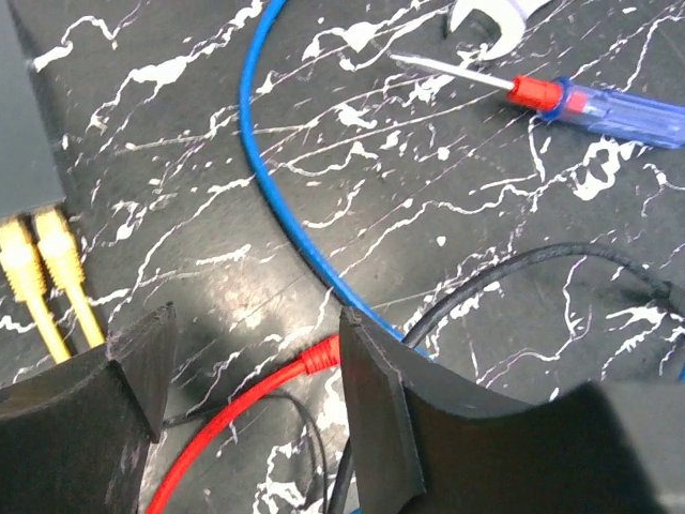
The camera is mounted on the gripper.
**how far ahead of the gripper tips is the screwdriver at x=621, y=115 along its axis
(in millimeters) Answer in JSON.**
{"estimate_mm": 141}

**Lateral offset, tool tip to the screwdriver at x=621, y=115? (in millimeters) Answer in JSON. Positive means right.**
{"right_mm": 199}

